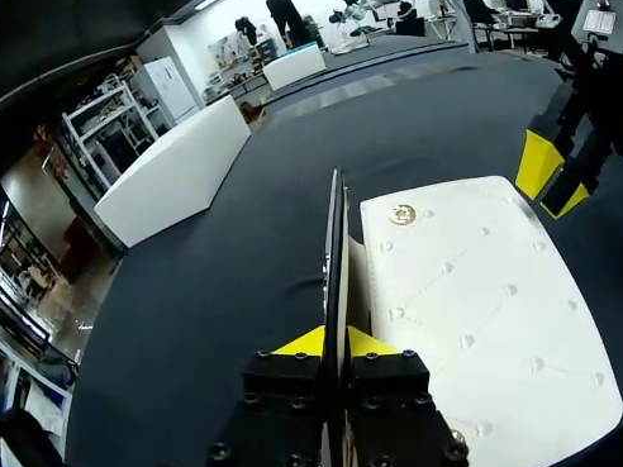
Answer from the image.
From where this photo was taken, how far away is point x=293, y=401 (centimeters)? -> 6.9 centimeters
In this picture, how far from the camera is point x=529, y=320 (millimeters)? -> 102 millimeters
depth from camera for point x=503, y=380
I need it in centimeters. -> 9.2 centimeters
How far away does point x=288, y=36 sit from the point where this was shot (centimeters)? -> 365.9 centimeters
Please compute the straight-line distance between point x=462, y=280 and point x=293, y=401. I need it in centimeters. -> 11.4 centimeters
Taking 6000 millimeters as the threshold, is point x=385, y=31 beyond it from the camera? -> No
